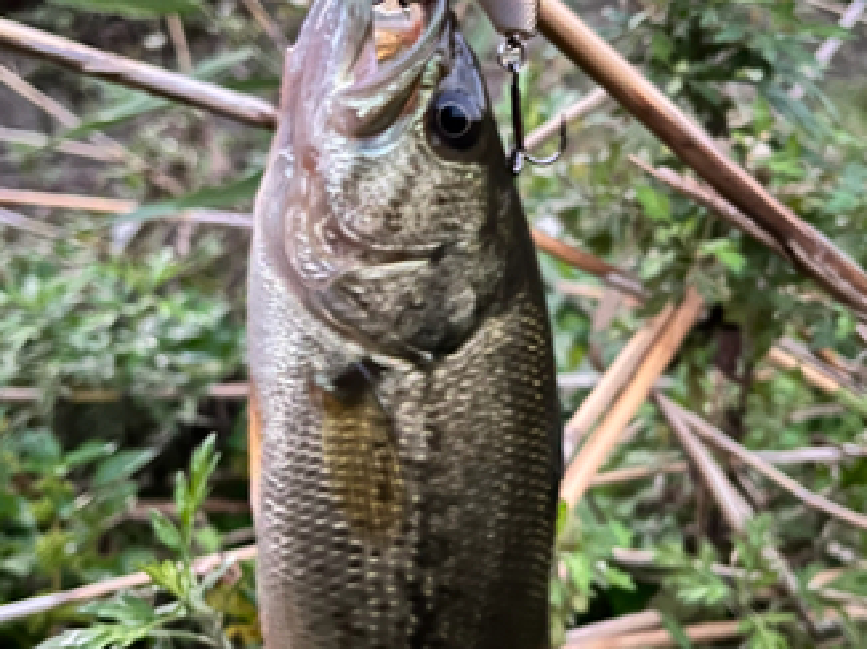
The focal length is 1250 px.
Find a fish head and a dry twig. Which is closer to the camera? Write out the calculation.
Fish head: at (384, 171), depth ≈ 31.0 cm
Dry twig: at (631, 397), depth ≈ 47.1 cm
Compare the depths: 31.0 < 47.1
Answer: fish head
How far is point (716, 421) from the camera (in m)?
0.539
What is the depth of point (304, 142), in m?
0.311
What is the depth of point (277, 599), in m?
0.313
